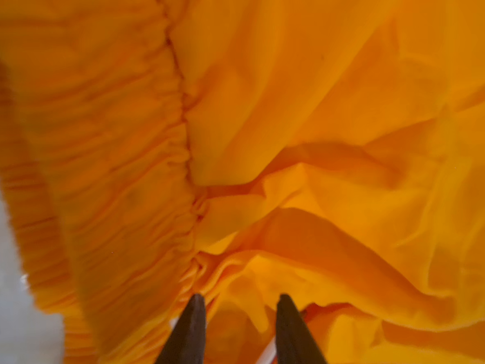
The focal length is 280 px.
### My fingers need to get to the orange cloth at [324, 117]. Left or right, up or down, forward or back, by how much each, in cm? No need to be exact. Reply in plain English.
The fingertips need to go 4 cm to the right, 5 cm up and 4 cm forward.

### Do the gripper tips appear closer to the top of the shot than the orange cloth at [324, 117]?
No.

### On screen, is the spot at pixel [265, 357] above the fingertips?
No.

